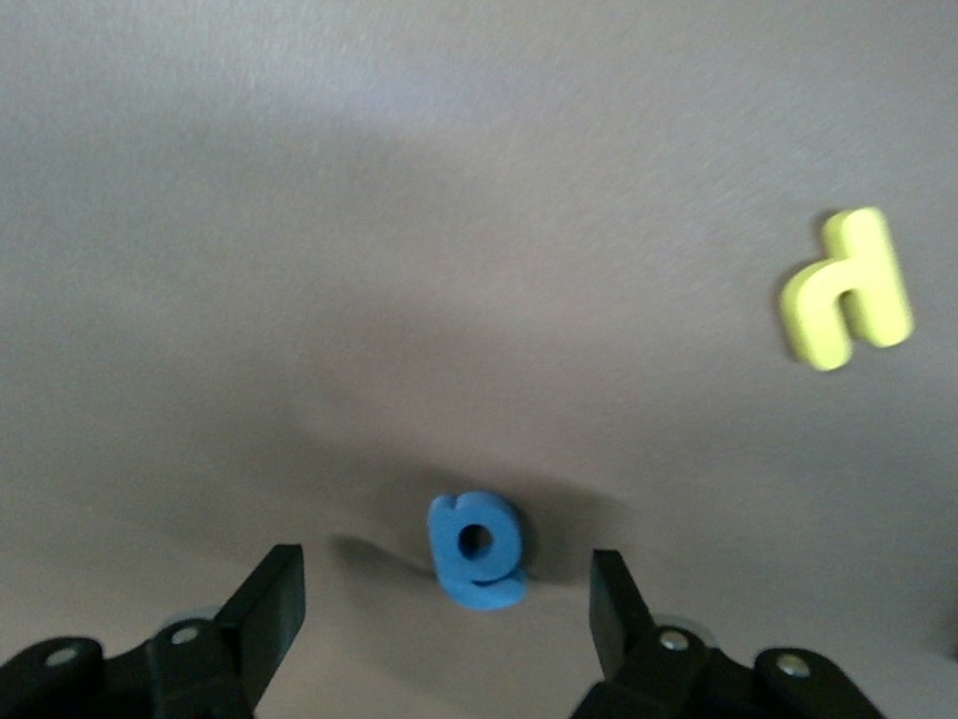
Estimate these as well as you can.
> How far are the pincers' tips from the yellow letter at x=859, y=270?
It measures 132 mm.
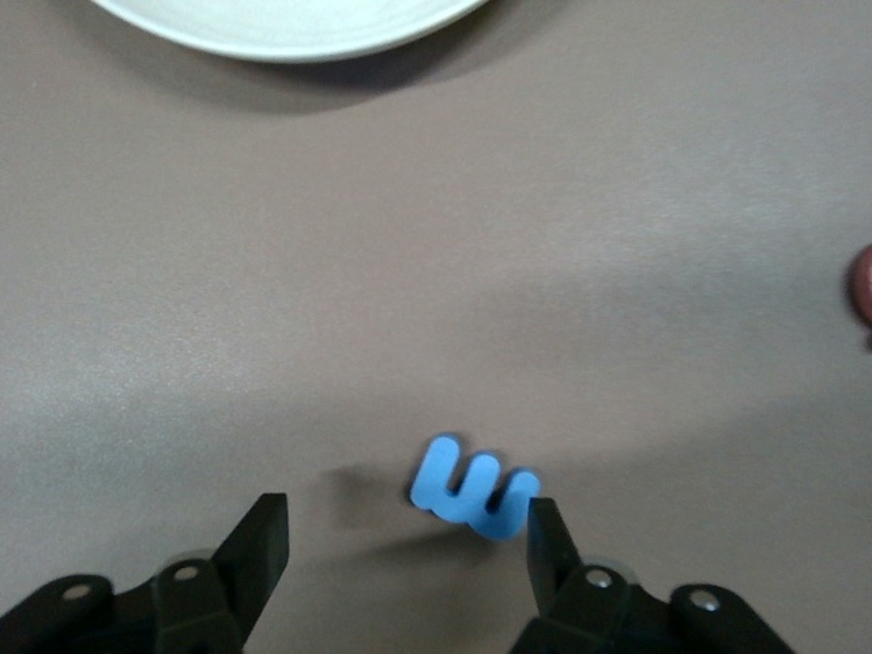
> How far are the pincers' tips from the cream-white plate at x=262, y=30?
It measures 164 mm.
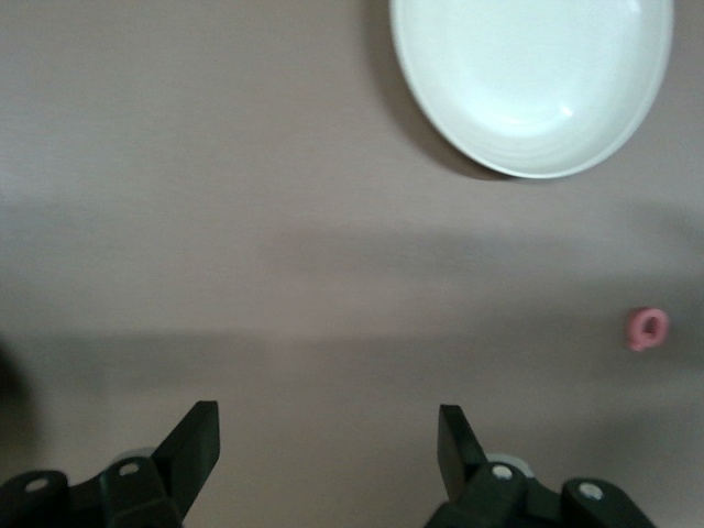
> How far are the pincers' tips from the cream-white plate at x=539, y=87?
It measures 270 mm.
